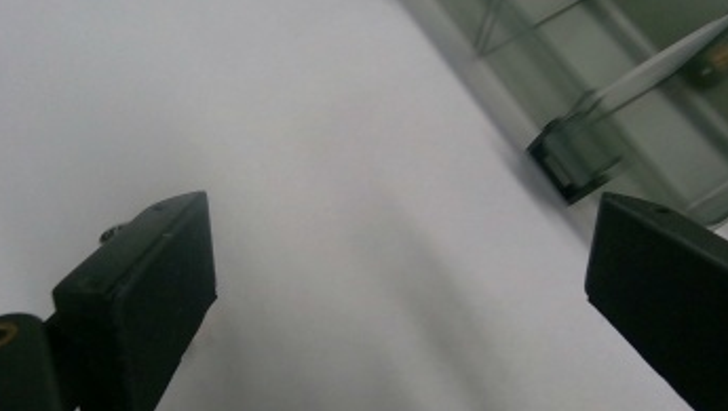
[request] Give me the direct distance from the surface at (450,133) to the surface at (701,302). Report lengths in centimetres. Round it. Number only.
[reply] 12
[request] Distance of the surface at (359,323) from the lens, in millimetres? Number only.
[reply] 167
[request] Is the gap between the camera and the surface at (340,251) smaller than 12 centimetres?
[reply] no
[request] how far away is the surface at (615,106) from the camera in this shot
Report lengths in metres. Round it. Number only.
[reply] 0.18
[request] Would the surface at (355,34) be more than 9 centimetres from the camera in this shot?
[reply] yes
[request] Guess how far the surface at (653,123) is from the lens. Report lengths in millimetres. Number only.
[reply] 182
